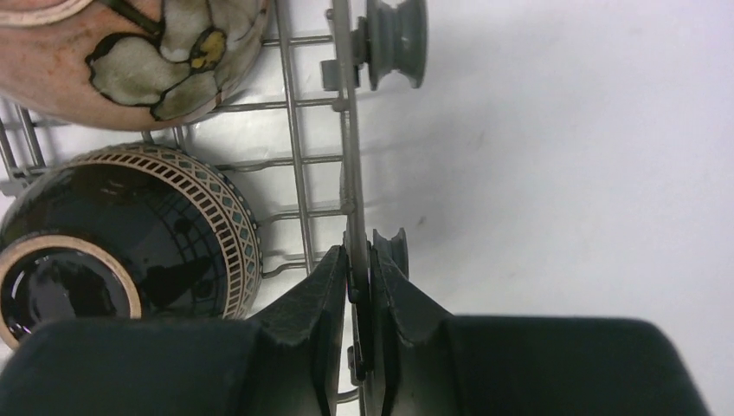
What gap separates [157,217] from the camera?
0.146 m

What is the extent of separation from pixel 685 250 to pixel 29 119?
378 mm

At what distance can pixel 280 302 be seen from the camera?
9.0 cm

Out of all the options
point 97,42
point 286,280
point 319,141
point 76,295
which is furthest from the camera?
point 286,280

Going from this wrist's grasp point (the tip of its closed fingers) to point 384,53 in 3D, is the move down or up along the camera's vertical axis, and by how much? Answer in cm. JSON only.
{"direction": "up", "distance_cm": 7.0}

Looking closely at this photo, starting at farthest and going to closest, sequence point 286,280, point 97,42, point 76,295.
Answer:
1. point 286,280
2. point 76,295
3. point 97,42

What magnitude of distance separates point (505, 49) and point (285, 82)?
0.372ft

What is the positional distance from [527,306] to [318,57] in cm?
19.2

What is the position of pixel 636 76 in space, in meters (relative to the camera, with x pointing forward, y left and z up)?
(0.201, -0.148, 0.071)

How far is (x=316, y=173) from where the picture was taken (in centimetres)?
20.2

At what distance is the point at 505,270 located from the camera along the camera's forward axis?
0.227 m

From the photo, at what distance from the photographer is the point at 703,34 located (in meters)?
0.198

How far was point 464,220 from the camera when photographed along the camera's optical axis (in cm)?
21.6

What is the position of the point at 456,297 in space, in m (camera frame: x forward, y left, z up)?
(0.230, -0.057, -0.055)

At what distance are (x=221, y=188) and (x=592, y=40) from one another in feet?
0.663

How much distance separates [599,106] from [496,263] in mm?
104

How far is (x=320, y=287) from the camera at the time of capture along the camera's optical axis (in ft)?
0.325

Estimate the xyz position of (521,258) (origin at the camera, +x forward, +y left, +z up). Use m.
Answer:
(0.226, -0.095, -0.031)

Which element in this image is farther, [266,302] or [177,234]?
[266,302]

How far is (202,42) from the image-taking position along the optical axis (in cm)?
13.8

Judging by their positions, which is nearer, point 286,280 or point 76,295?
point 76,295

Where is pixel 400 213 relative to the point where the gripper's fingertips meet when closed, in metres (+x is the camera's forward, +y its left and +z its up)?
(0.062, -0.023, 0.015)

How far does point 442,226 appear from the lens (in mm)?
216

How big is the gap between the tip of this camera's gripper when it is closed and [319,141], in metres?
0.074

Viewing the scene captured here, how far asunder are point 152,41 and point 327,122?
8.8 centimetres

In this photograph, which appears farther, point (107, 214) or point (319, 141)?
point (319, 141)

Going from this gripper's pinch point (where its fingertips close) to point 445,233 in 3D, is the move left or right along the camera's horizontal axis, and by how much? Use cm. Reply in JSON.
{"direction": "right", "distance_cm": 5.0}
